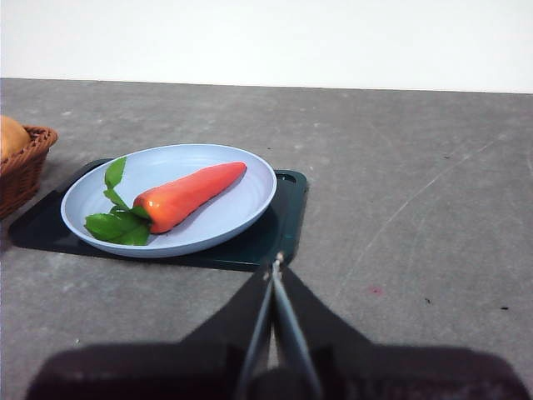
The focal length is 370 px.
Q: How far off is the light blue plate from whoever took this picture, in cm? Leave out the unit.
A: 36.1
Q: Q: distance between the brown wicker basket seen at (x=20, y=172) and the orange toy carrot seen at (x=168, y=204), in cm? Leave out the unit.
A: 17.5
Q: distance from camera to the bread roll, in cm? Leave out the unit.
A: 37.9
